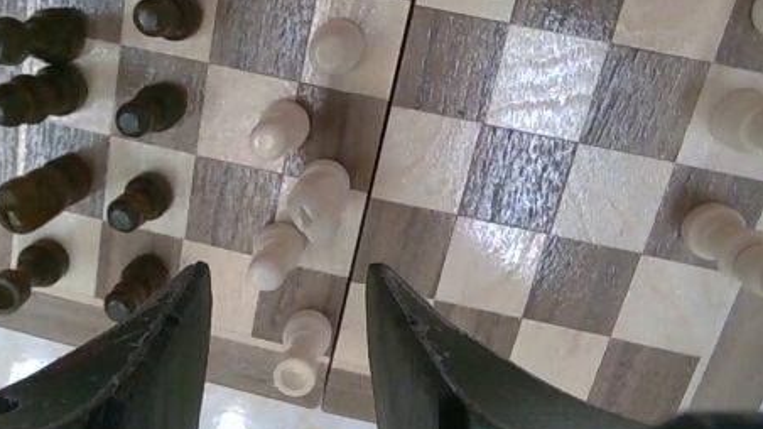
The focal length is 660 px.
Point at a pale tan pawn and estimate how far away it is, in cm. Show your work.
Pixel: (716, 233)
Edge pixels: (728, 275), (758, 232)
Span in the image = √((758 − 728)² + (275 − 232)²) = 52 px
True span ≈ 1.4 cm
Distance = focal length × true span / span in the image = 660 × 1.4 / 52 = 17.8 cm
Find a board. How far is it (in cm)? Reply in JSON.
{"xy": [559, 38], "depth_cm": 19.4}
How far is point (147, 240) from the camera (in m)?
0.231
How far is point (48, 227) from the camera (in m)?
0.235
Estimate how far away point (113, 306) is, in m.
0.209
